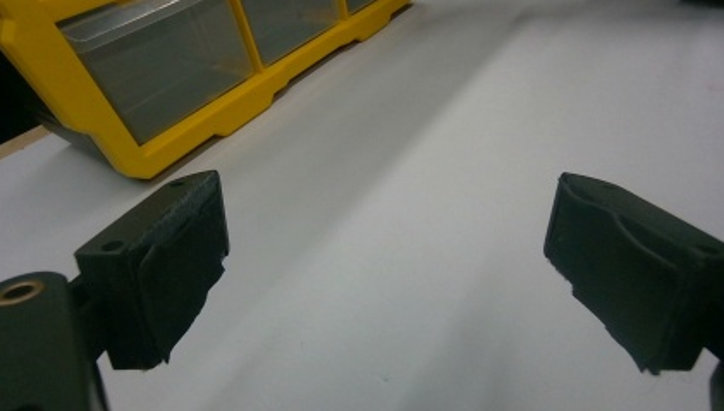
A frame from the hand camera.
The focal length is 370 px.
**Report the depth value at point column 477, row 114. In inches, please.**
around 10.5 in

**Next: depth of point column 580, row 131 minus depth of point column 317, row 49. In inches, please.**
around -4.4 in

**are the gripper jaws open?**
Yes, they're apart.

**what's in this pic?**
An open two-jaw gripper over a pale flat surface, with part of a yellow-framed case with clear panels at the upper left.

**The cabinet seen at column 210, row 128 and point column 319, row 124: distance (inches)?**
around 3.2 in

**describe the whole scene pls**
Two dark gripper fingers with worn-looking pads come in from the left and right edges, with nothing between them. Below is a plain whitish surface with soft shadows across it. A yellow-framed unit with see-through compartments sits at the top left, partly cut off by the frame.

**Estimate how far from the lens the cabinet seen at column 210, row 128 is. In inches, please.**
around 11.0 in

